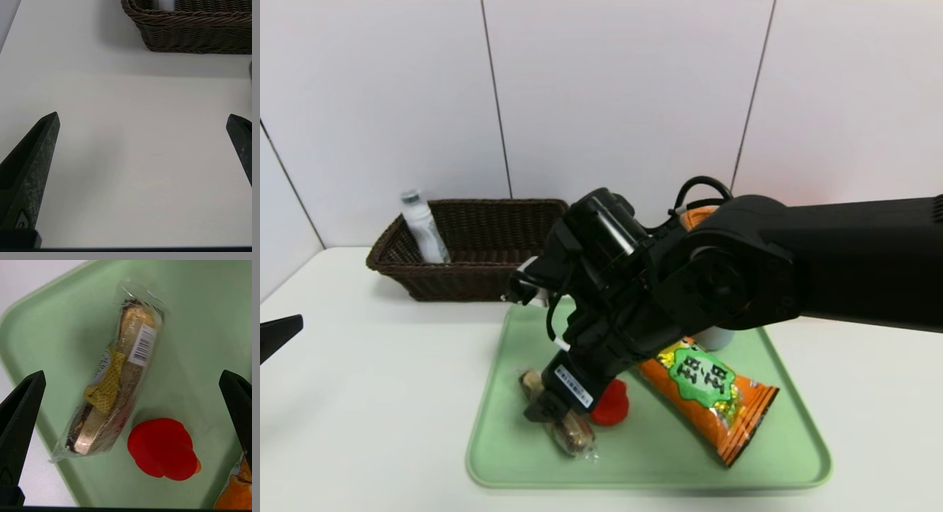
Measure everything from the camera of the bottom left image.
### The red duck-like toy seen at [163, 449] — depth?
15.9 cm

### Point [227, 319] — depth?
18.3 cm

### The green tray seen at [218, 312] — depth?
18.3 cm

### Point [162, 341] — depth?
18.4 cm

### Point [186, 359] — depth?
18.5 cm

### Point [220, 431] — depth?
19.0 cm

